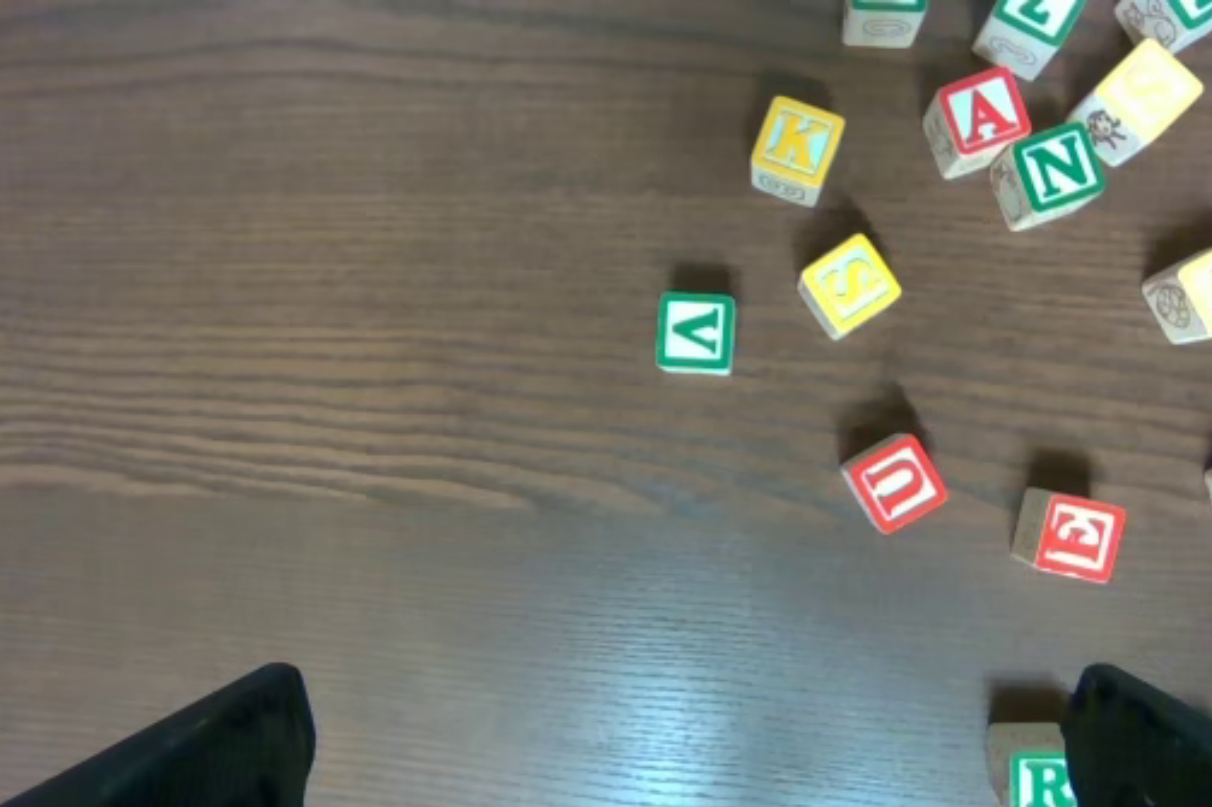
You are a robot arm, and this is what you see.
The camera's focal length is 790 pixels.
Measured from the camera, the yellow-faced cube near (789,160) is 31.4 centimeters away.
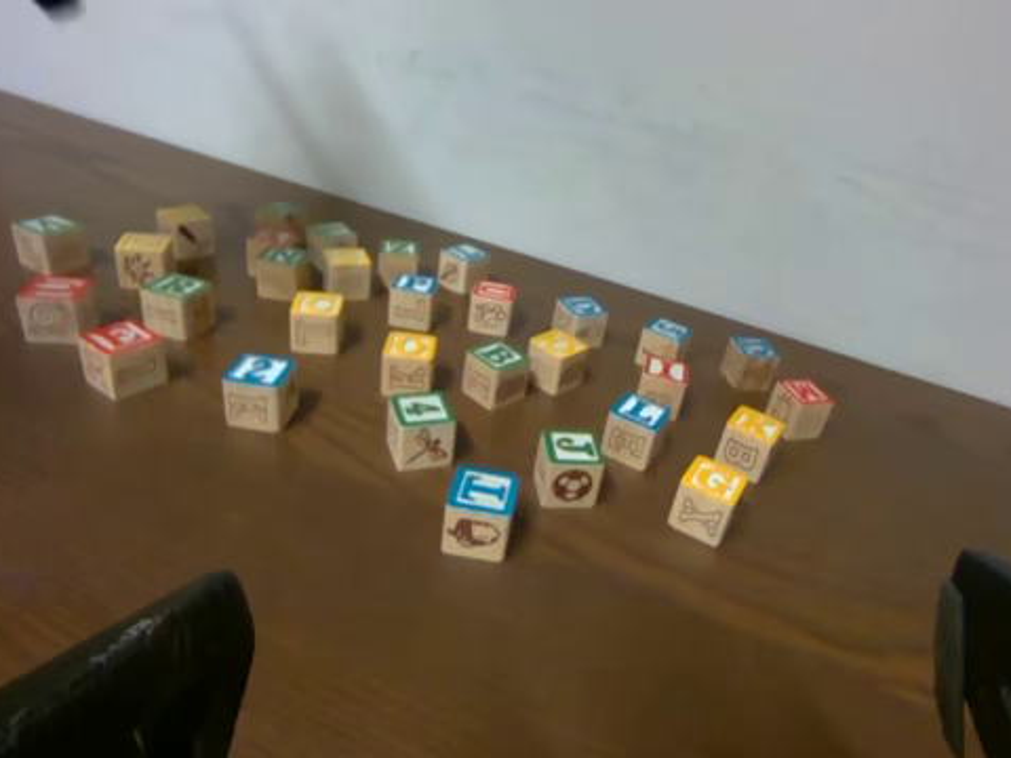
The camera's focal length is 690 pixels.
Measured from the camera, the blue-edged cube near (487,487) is 32.2 centimeters away.
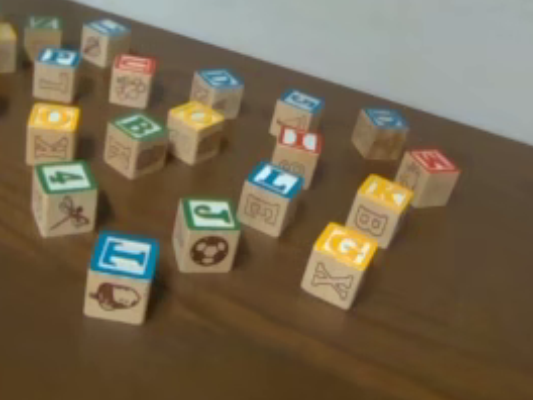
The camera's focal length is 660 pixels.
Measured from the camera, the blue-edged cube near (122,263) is 31.5 centimeters away.
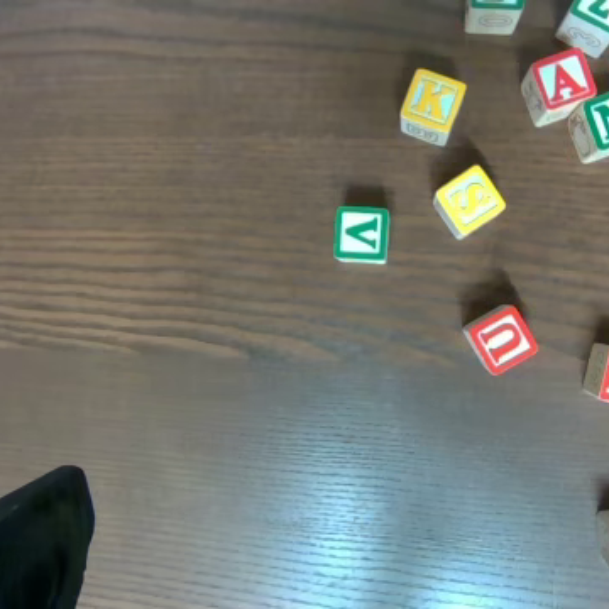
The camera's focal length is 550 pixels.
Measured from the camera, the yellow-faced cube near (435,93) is 31.3 centimeters away.
